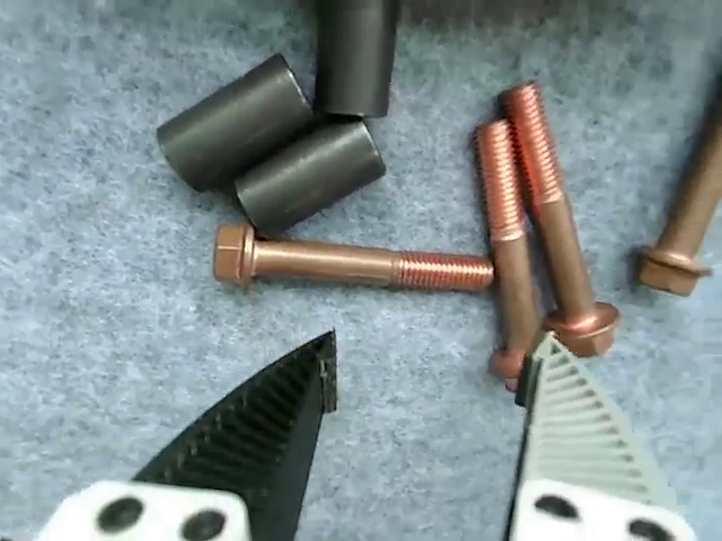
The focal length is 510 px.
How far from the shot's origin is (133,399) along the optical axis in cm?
14.2

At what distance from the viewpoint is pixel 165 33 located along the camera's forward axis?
11.6cm

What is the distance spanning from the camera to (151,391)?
0.141 meters

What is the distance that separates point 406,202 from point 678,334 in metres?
0.096

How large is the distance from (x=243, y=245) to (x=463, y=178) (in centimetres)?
5.9

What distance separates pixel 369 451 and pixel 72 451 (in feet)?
0.277

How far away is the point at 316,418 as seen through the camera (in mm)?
115

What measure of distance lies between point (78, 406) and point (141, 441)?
0.020m

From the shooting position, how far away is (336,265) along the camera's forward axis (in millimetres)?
129

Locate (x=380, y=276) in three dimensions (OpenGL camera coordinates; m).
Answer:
(0.007, -0.003, -0.131)

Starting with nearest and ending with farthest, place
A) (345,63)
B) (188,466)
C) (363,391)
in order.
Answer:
(188,466) < (345,63) < (363,391)

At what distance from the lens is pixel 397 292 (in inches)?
5.58

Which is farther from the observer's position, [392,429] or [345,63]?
[392,429]

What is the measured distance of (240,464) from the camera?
0.085 m

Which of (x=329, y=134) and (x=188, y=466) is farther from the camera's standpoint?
(x=329, y=134)

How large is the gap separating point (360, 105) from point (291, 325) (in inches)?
2.42

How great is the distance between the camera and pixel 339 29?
0.111 m

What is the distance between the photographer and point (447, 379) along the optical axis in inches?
5.98

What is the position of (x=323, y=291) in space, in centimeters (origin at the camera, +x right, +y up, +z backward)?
(-0.8, -0.7, -13.9)

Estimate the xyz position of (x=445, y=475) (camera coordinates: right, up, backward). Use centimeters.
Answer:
(2.9, -6.7, -16.2)

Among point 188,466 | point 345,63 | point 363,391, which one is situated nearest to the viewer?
point 188,466

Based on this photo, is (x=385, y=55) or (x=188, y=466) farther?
(x=385, y=55)

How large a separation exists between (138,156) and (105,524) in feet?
0.273
